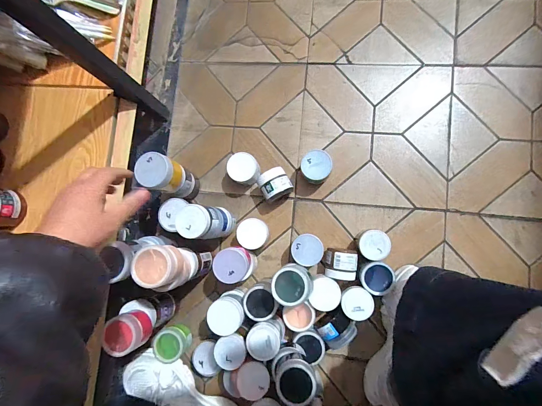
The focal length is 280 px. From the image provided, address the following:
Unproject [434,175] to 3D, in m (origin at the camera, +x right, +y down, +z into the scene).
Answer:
(0.321, -0.054, 0.554)

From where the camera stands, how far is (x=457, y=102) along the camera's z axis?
0.556 m

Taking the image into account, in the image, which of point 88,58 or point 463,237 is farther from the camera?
point 463,237

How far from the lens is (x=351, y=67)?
1.953ft

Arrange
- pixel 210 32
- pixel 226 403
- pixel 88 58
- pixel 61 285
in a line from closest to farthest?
pixel 61 285 < pixel 88 58 < pixel 226 403 < pixel 210 32

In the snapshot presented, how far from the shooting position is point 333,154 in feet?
1.929

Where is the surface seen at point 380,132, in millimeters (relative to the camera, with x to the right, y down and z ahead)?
(224, -145, 577)

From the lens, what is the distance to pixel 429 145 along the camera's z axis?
0.560 meters

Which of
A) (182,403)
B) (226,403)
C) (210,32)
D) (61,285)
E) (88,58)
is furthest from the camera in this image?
(210,32)

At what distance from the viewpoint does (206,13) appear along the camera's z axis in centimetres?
64.6

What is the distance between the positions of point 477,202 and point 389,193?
0.529ft

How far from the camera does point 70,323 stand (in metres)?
0.245

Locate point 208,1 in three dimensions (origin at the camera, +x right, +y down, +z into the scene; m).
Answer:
(-0.143, -0.462, 0.647)

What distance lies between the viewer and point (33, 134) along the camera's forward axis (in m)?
0.539

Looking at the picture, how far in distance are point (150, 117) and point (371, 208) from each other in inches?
20.29

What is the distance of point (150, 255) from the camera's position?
40.9cm

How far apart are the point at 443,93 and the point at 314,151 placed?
0.290 meters

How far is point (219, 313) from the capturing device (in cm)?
48.3

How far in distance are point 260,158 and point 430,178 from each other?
0.342m

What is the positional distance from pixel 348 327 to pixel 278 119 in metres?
0.432

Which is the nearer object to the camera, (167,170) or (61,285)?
(61,285)

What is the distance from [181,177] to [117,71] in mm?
204

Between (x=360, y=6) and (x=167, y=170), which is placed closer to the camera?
(x=167, y=170)
